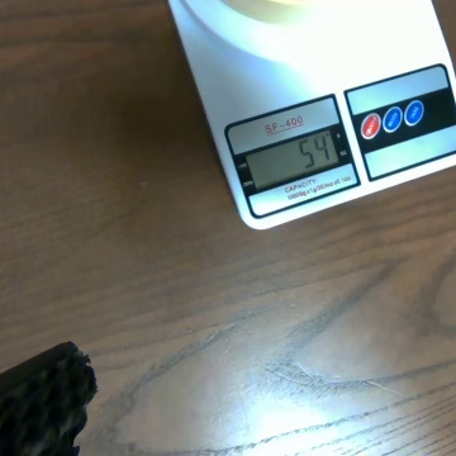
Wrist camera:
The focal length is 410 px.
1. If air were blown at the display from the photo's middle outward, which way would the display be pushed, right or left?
Right.
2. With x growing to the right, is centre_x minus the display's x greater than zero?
No.
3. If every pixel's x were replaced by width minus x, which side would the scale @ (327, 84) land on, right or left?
Left.
